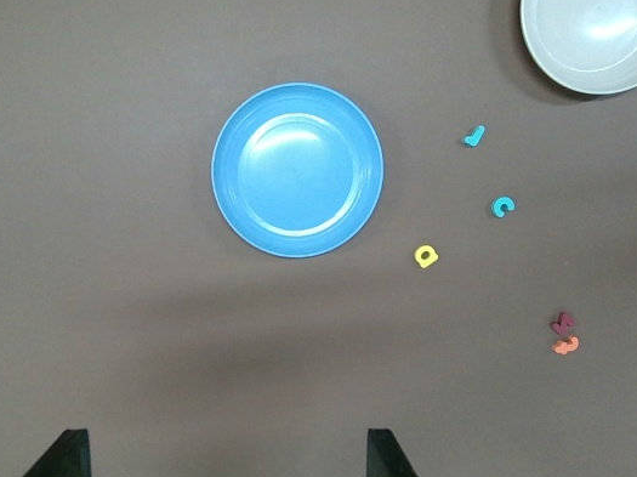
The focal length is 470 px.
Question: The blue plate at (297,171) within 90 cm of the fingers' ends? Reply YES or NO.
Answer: YES

